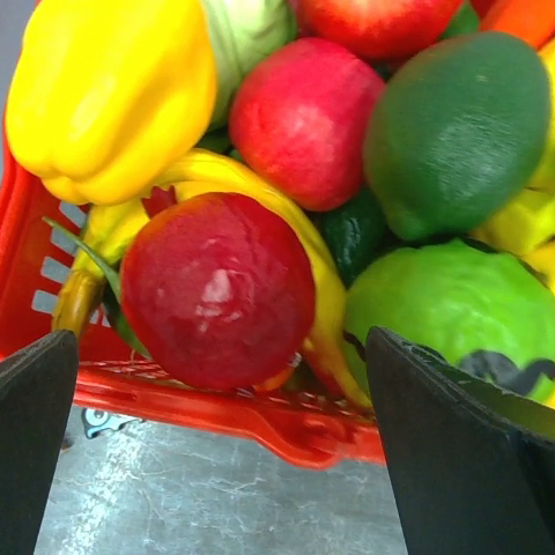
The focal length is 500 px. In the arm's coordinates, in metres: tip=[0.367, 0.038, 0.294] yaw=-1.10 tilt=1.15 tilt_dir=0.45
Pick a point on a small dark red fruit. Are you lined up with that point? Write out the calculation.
Small dark red fruit: pixel (216, 289)
Spot straight below the gripper: (218, 348)
Error right in the image: about -0.001 m
Error up in the image: about 0.018 m
Image right, in the arm's axes = (cos(yaw), sin(yaw)) = (cos(-1.10), sin(-1.10)) = (0.454, -0.891)
Image up, in the arm's axes = (-sin(yaw), cos(yaw)) = (0.891, 0.454)
Move = error right * image right + error up * image up = -0.001 * (0.454, -0.891) + 0.018 * (0.891, 0.454) = (0.016, 0.009) m
New position = tip + move = (0.367, 0.038) + (0.016, 0.009) = (0.383, 0.047) m
Distance to move = sqrt(0.016^2 + 0.009^2) = 0.018 m
Lined up (within 0.02 m)? 0.018 < 0.02, so yes
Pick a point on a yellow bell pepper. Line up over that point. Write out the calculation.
Yellow bell pepper: pixel (110, 93)
Spot straight below the gripper: (218, 348)
Error right in the image: about -0.037 m
Error up in the image: about 0.087 m
Image right, in the arm's axes = (cos(yaw), sin(yaw)) = (cos(-1.10), sin(-1.10)) = (0.454, -0.891)
Image up, in the arm's axes = (-sin(yaw), cos(yaw)) = (0.891, 0.454)
Move = error right * image right + error up * image up = -0.037 * (0.454, -0.891) + 0.087 * (0.891, 0.454) = (0.061, 0.072) m
New position = tip + move = (0.367, 0.038) + (0.061, 0.072) = (0.428, 0.110) m
Distance to move = sqrt(0.061^2 + 0.072^2) = 0.094 m
Lined up before the move (within 0.02 m)? 0.094 >= 0.02, so no
